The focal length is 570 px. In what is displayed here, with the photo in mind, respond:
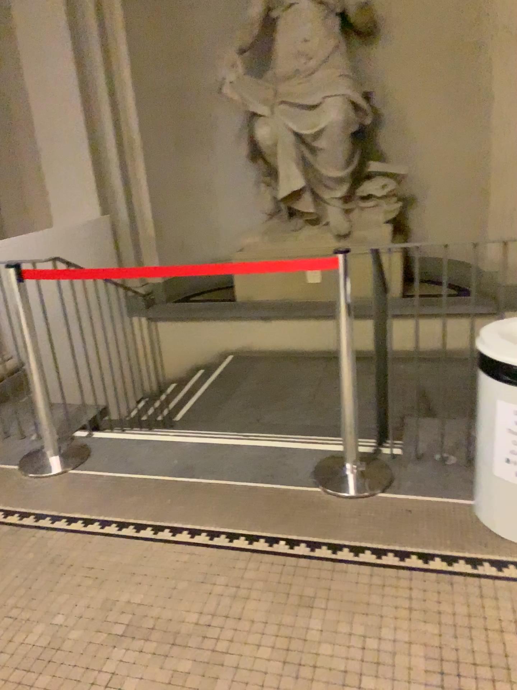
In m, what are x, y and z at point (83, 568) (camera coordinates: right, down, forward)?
(-0.65, 0.86, 2.12)

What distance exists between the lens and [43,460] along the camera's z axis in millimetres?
2893

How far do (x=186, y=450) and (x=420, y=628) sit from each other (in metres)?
1.48

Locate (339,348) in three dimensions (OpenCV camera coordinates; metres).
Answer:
(0.35, 0.04, 2.40)

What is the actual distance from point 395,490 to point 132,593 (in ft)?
3.73

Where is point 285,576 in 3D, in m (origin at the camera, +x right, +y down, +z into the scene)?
(0.10, 0.83, 1.98)

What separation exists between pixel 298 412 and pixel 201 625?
8.45 feet

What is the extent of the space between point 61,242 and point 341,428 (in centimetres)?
332

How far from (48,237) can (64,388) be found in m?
1.27

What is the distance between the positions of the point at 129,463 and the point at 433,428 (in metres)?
1.52

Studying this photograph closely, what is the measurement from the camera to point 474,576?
6.20 ft

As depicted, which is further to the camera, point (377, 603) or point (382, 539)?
point (382, 539)

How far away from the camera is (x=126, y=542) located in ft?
7.38

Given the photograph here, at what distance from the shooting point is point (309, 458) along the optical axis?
2.76 m

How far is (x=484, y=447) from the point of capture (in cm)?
203

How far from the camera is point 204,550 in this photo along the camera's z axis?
2.15m

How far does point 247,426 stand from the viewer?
4.12 meters

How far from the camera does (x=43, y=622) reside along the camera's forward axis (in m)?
1.87

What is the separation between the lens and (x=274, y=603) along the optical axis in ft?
6.11
